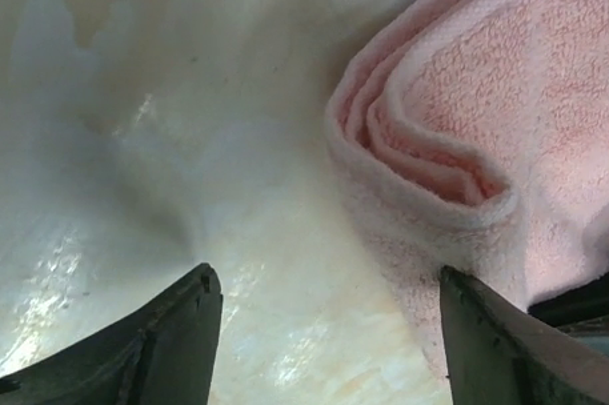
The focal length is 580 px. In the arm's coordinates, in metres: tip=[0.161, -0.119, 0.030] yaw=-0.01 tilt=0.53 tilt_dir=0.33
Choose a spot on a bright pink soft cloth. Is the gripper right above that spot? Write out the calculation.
Bright pink soft cloth: pixel (568, 97)
Where the gripper would land: (290, 226)
Gap right in the picture ≈ 0.083 m
Gap up in the picture ≈ 0.028 m
Picture right, in the arm's axes = (cos(yaw), sin(yaw)) = (cos(-0.01), sin(-0.01)) = (1.000, -0.010)
Picture up, in the arm's axes = (-sin(yaw), cos(yaw)) = (0.010, 1.000)
Move = gap right * picture right + gap up * picture up = 0.083 * (1.000, -0.010) + 0.028 * (0.010, 1.000) = (0.083, 0.027) m
New position = tip + move = (0.161, -0.119) + (0.083, 0.027) = (0.244, -0.092) m
Distance to move = sqrt(0.083^2 + 0.027^2) = 0.087 m
Lined up (within 0.02 m)? 0.087 >= 0.02, so no
